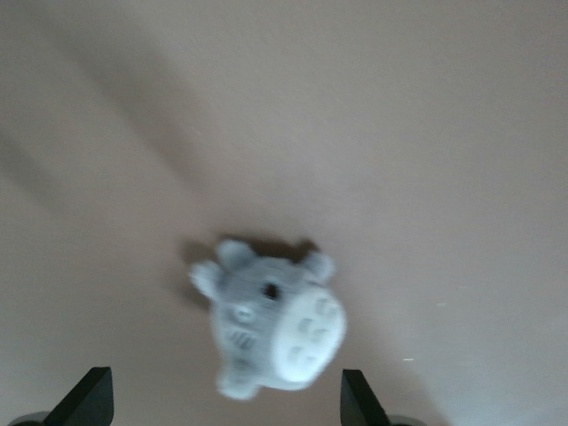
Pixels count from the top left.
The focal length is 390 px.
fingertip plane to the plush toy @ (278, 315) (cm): 6.1
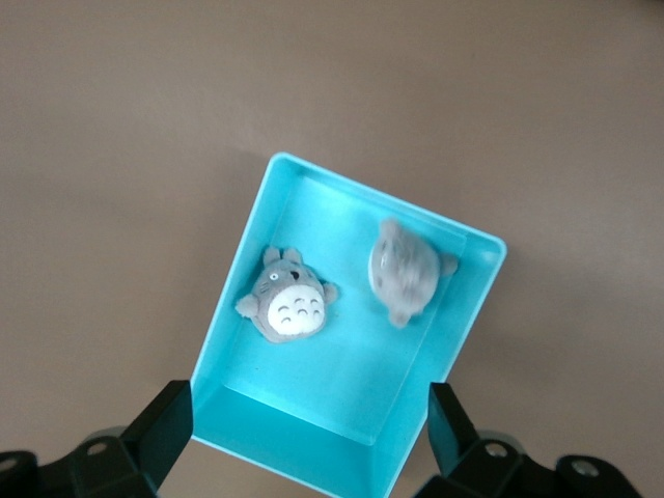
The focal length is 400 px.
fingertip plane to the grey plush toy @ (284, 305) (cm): 27.1
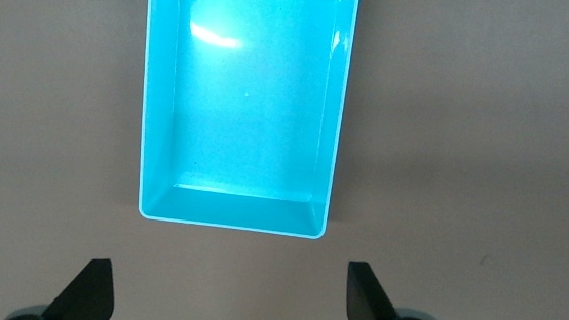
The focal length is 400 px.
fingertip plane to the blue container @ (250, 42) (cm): 41.1
